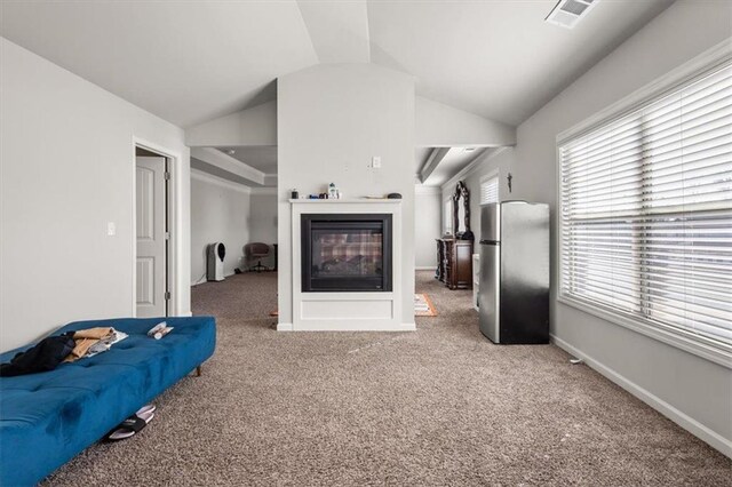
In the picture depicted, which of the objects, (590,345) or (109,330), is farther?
(590,345)

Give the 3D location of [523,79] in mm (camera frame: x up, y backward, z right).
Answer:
(1503, -3250, 1440)

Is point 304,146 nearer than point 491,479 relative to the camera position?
No

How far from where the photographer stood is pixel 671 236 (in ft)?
6.83

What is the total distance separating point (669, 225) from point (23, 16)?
4.11 metres

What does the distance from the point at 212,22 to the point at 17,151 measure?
165 centimetres

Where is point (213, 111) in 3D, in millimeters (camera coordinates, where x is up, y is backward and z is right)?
(1578, -4238, -1824)

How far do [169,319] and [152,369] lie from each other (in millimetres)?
834

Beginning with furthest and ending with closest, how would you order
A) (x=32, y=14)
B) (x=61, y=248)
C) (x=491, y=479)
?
(x=61, y=248), (x=32, y=14), (x=491, y=479)

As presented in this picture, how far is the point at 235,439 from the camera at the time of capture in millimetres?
1825

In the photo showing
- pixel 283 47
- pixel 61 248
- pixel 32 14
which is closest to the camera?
pixel 32 14

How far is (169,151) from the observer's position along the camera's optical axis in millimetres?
4188

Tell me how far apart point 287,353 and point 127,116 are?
2789 mm

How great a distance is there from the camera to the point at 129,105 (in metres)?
3.51

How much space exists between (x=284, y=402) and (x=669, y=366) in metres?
2.30

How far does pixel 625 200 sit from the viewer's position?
2.49m

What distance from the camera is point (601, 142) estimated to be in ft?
9.05

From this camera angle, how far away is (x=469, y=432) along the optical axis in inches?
74.4

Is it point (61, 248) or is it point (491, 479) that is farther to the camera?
point (61, 248)

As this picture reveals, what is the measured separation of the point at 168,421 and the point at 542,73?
376cm

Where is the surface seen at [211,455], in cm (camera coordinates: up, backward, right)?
(-101, -169, -74)

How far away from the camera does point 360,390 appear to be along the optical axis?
2.41 metres

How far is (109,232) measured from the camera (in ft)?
10.5
